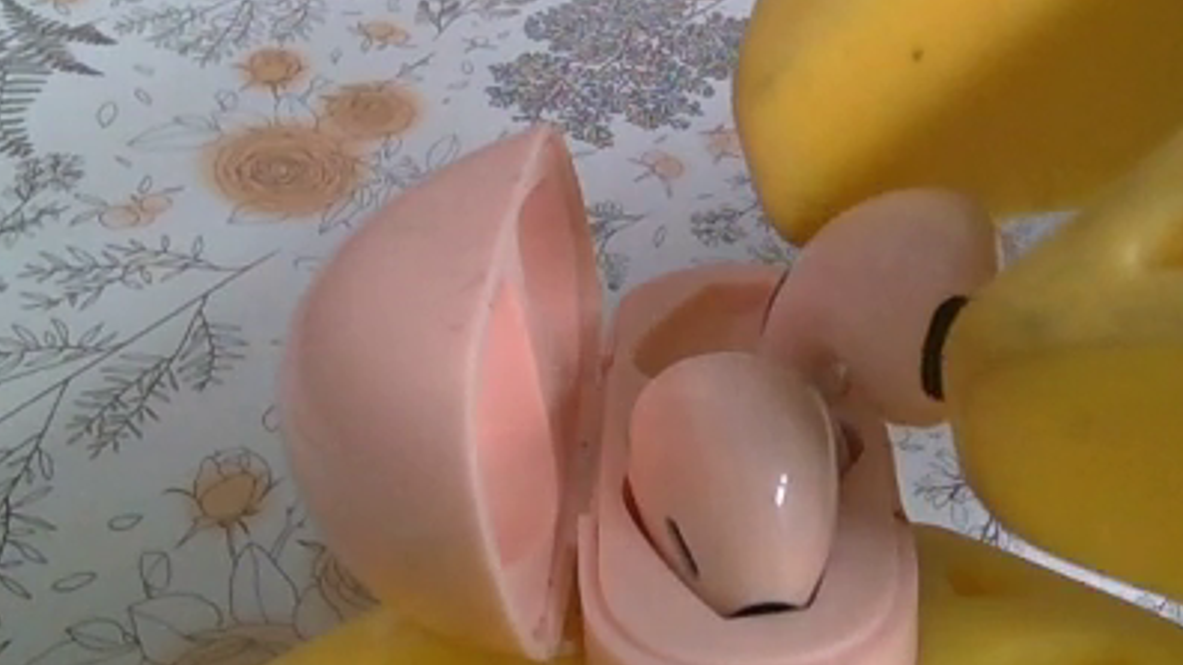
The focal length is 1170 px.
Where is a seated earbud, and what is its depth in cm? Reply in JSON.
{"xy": [731, 493], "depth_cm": 6.4}
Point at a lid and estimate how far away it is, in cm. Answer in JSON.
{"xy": [433, 389], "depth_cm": 6.2}
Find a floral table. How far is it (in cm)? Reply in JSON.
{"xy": [34, 135], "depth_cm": 33.5}
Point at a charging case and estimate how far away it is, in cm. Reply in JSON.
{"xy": [746, 657], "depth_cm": 6.1}
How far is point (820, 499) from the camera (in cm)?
6.6
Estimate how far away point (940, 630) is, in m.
0.073
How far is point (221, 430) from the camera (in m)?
0.268
